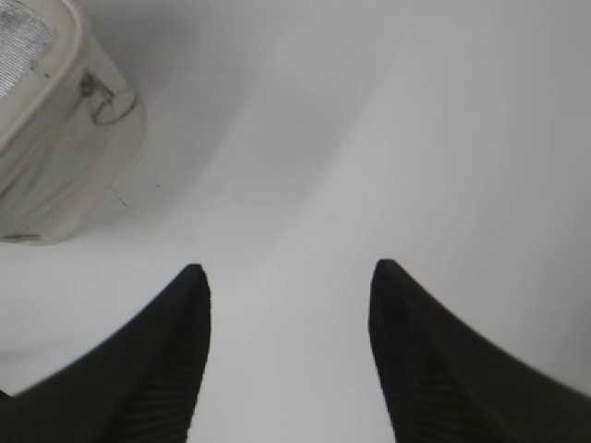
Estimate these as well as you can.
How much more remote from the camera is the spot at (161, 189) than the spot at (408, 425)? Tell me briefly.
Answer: 0.258 m behind.
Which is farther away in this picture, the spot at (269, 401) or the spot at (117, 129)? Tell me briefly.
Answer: The spot at (269, 401) is more distant.
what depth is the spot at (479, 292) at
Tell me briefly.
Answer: Somewhere near 0.363 m.
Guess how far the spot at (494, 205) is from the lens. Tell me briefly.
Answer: 0.371 m or so.
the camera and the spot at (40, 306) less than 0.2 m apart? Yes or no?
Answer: No.
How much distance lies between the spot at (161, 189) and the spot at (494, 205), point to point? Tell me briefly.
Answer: That's roughly 0.267 m.
